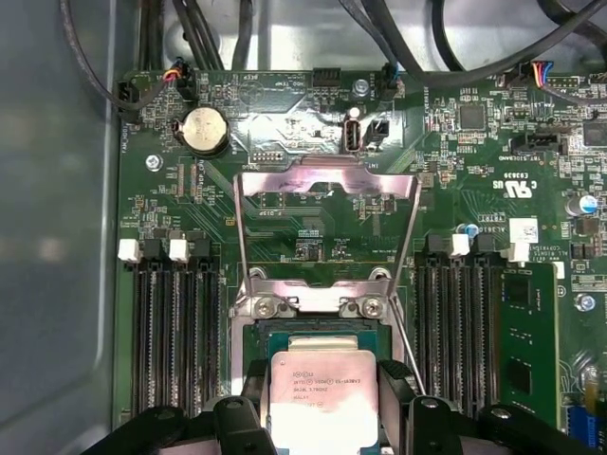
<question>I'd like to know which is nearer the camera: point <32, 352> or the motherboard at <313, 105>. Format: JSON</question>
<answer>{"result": "point <32, 352>"}</answer>
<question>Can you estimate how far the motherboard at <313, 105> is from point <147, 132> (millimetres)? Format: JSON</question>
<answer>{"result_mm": 77}</answer>
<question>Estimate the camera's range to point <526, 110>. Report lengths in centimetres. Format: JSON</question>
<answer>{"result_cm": 17.4}</answer>
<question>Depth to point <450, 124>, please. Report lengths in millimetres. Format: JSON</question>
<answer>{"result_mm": 173}</answer>
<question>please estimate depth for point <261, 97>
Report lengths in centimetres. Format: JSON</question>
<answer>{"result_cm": 17.3}</answer>
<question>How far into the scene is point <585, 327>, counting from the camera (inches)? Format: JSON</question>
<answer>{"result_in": 6.6}</answer>
